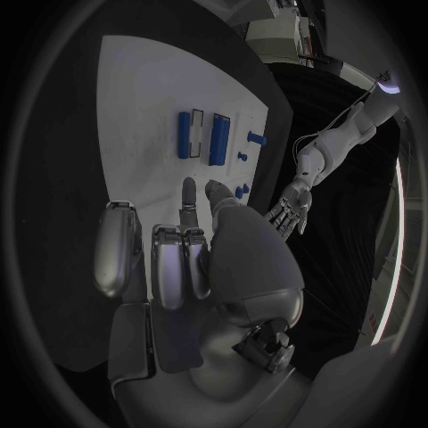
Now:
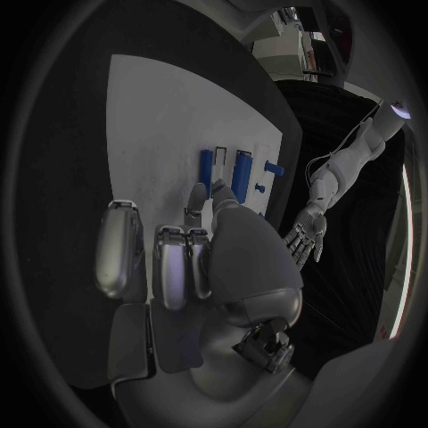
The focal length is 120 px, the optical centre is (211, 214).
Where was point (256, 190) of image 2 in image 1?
[239, 159]
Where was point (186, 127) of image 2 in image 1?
[166, 92]
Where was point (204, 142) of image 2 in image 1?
[183, 106]
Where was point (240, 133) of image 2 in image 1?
[220, 101]
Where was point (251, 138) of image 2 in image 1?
[232, 107]
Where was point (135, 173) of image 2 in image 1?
[119, 131]
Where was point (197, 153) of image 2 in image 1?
[175, 115]
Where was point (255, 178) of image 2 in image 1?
[237, 147]
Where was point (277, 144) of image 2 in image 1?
[262, 118]
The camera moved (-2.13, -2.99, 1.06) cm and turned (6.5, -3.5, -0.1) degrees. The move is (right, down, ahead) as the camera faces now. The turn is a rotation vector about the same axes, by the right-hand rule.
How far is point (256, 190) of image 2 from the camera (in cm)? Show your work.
Match in image 1: (239, 159)
Lens distortion: too large to triangulate
Estimated depth: about 27.2 cm
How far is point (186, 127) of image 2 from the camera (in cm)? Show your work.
Match in image 1: (166, 92)
Lens distortion: too large to triangulate
Estimated depth: about 12.1 cm
